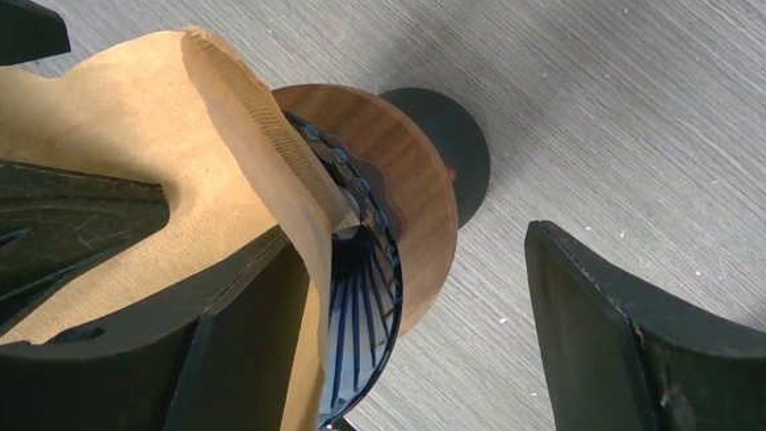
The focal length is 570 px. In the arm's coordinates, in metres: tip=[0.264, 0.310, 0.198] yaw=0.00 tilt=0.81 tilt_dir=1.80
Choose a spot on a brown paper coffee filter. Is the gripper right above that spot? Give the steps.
Brown paper coffee filter: at (160, 113)
Spot straight below the gripper: (445, 206)
Error right in the picture: about -0.052 m
Error up in the picture: about 0.031 m
Picture right, in the arm's axes = (cos(yaw), sin(yaw)) = (cos(0.00), sin(0.00)) = (1.000, 0.000)
Picture up, in the arm's axes = (-sin(yaw), cos(yaw)) = (0.000, 1.000)
Move = error right * picture right + error up * picture up = -0.052 * (1.000, 0.000) + 0.031 * (0.000, 1.000) = (-0.052, 0.031) m
New position = tip + move = (0.264, 0.310) + (-0.052, 0.031) = (0.212, 0.341) m
Distance to move = sqrt((-0.052)^2 + 0.031^2) = 0.061 m
Lined up (within 0.02 m)? 0.061 >= 0.02, so no
